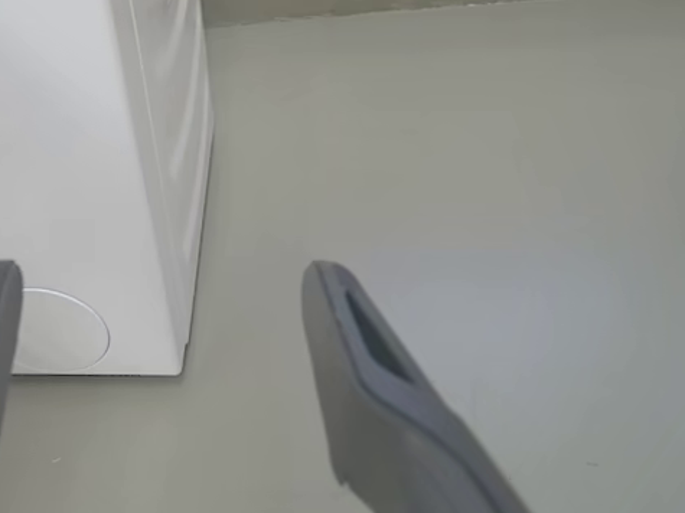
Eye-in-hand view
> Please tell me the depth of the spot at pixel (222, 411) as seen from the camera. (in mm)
596
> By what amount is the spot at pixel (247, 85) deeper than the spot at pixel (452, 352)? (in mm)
333
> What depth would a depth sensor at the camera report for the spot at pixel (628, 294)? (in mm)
703
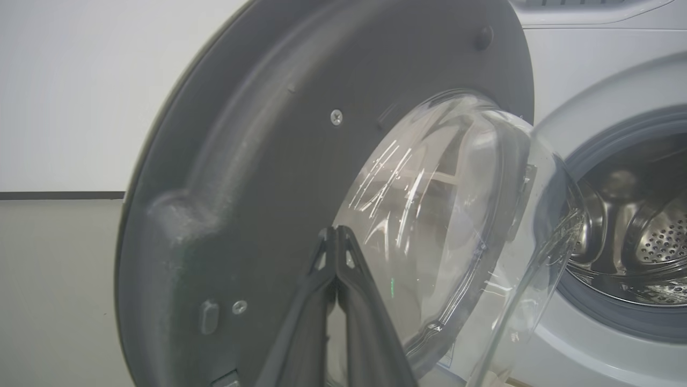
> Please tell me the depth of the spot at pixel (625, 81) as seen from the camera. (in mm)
304
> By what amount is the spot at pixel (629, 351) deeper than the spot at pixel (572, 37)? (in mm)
65
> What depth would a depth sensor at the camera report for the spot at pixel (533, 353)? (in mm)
440
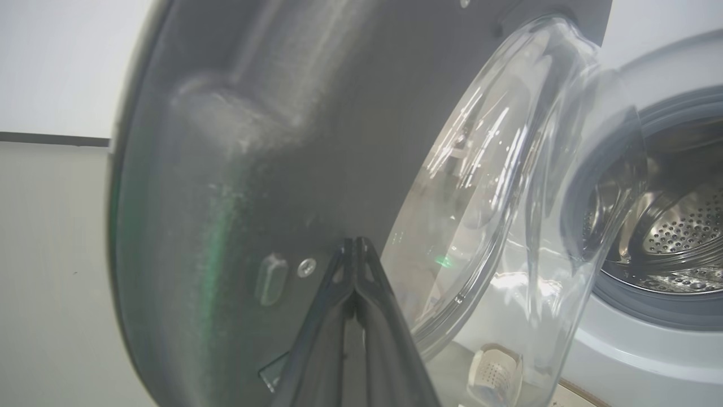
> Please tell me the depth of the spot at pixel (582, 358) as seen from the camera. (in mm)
463
